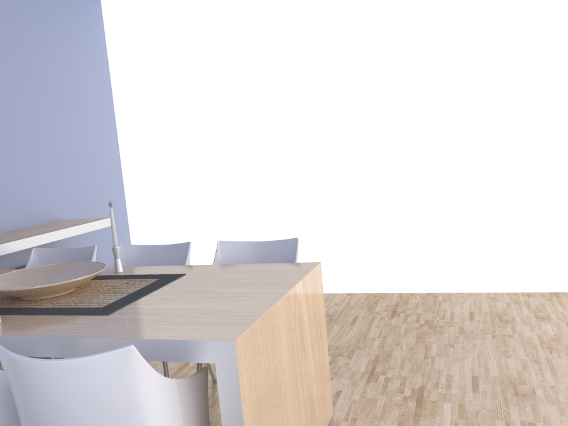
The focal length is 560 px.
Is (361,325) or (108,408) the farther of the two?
(361,325)

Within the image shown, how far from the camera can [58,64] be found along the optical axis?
14.4 ft

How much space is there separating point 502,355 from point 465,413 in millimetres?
728

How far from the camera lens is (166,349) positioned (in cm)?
163

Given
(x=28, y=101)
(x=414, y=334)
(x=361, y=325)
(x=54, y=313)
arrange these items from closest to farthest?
(x=54, y=313), (x=414, y=334), (x=361, y=325), (x=28, y=101)

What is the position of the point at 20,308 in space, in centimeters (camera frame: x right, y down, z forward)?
(-101, 36, 214)

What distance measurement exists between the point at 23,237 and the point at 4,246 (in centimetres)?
23

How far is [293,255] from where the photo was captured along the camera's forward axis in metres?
2.78

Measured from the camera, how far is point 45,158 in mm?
4188

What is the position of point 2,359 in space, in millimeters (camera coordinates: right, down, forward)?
(-745, 388, 1482)

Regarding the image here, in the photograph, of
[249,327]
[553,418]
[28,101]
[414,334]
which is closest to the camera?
[249,327]

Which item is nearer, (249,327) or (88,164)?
(249,327)

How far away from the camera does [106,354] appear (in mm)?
1365

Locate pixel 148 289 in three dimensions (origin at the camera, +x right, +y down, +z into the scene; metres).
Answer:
(-0.55, 0.31, 2.26)

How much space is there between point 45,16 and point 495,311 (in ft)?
12.9

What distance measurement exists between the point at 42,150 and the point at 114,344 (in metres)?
2.92

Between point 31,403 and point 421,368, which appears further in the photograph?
point 421,368

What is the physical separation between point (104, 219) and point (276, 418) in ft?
8.71

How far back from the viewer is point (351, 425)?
2471 millimetres

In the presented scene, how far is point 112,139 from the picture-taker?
16.4ft

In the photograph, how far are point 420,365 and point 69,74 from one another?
346cm

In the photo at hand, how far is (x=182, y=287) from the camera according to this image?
7.41 ft

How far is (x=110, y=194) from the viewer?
4.94 metres
